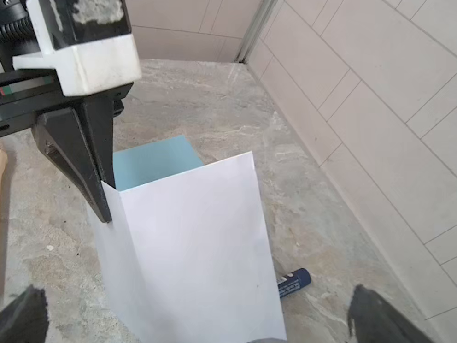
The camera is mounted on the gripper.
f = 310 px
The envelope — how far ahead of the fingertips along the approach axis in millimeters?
Around 75 millimetres forward.
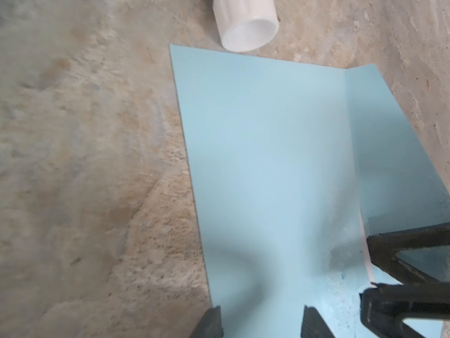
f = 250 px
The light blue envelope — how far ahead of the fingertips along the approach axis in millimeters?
Around 59 millimetres forward.
